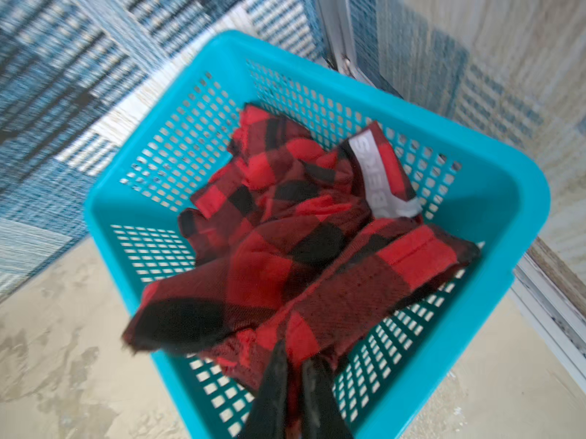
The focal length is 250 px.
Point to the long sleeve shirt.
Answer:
[290,247]

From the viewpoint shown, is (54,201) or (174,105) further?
(54,201)

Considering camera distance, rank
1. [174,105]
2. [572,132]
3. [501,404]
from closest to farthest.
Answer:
[572,132] → [501,404] → [174,105]

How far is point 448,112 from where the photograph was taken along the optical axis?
0.807ft

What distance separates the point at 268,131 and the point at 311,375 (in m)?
0.249

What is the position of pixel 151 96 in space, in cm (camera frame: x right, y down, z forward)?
(-19.4, -15.8, 33.8)

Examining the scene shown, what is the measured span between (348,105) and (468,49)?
3.66 inches

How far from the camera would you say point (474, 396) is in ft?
0.662

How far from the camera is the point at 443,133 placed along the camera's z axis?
164 millimetres

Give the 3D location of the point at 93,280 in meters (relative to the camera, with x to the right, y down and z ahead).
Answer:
(-0.320, 0.092, 0.399)

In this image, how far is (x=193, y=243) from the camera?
12.24 inches

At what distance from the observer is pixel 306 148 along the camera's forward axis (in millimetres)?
266

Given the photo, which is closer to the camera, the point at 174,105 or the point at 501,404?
the point at 501,404

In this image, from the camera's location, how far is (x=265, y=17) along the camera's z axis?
0.319m

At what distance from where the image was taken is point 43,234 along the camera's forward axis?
43.5 centimetres

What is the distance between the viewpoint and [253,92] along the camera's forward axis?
32.1 cm

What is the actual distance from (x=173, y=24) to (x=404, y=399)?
0.397 metres

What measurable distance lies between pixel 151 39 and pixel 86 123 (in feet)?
0.461
